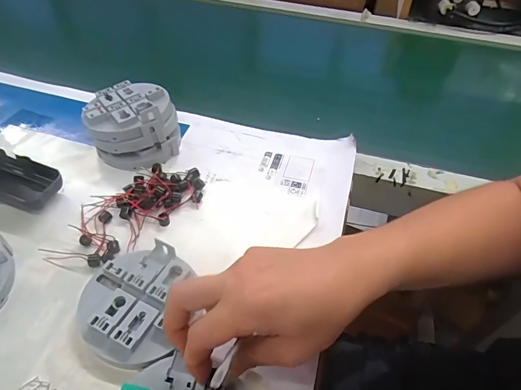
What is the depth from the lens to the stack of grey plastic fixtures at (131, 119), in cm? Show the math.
Edge pixels: (82, 122), (178, 122)
Actual span across the view ≈ 11.7 cm
Span in pixels = 178 - 82 = 96 px
Focal length ≈ 380 px
Depth = focal length · actual span / span in pixels = 380 · 11.7 / 96 = 46.3 cm
